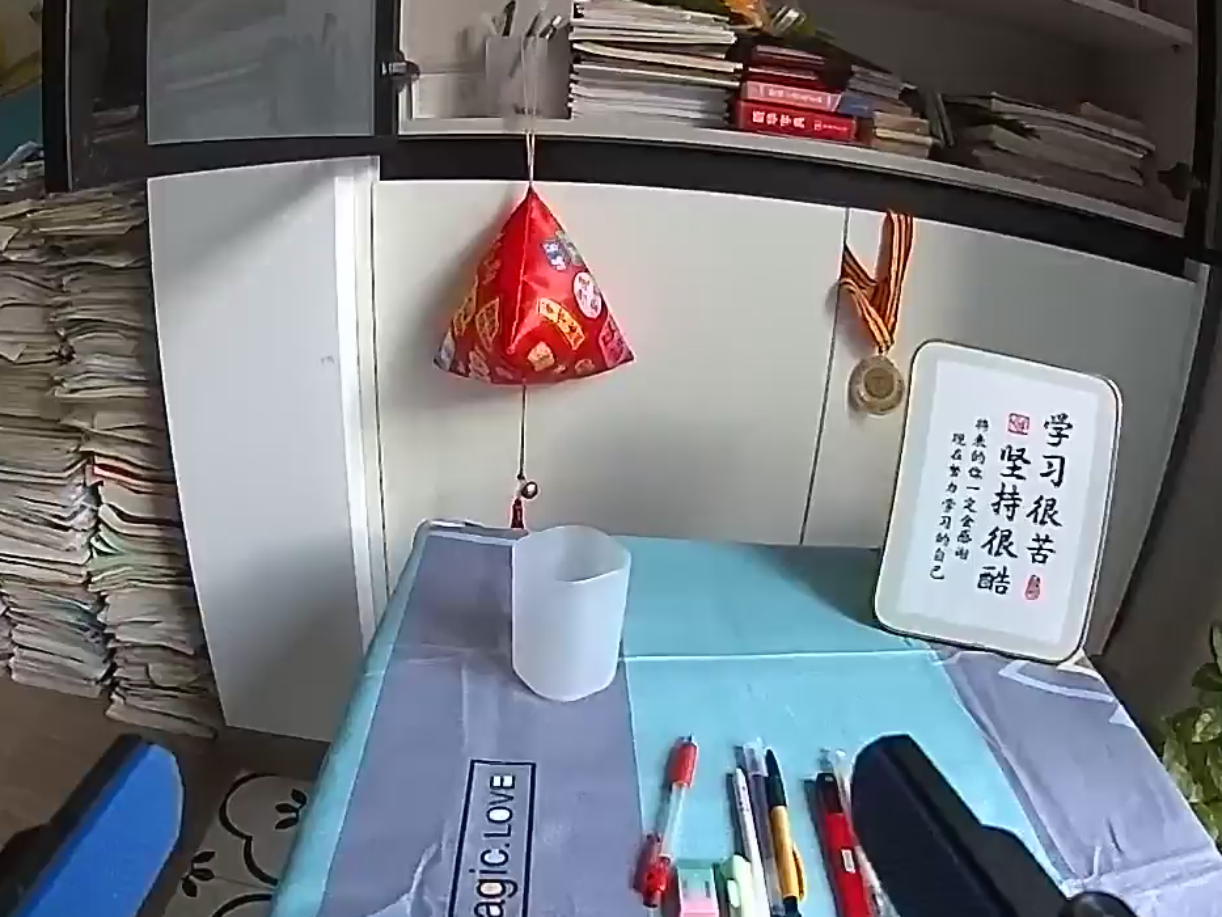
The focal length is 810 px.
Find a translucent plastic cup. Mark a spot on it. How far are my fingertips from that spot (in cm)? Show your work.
Where the fingertips would meet: pixel (525, 722), depth ≈ 13.1 cm
Translucent plastic cup: pixel (554, 653), depth ≈ 51.5 cm
Ahead = object depth - fingertip depth = 51.5 - 13.1 = 38.4 cm
Right of the fingertips ≈ 1.8 cm
Down from the fingertips ≈ 5.6 cm
Total distance = √(ahead² + right² + down²) = √(38.4² + 1.8² + 5.6²) = 38.8 cm
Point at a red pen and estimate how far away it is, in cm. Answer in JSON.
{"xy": [851, 895], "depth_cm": 36.9}
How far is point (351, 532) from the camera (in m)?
0.941
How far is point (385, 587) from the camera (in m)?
1.055
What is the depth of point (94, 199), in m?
0.857
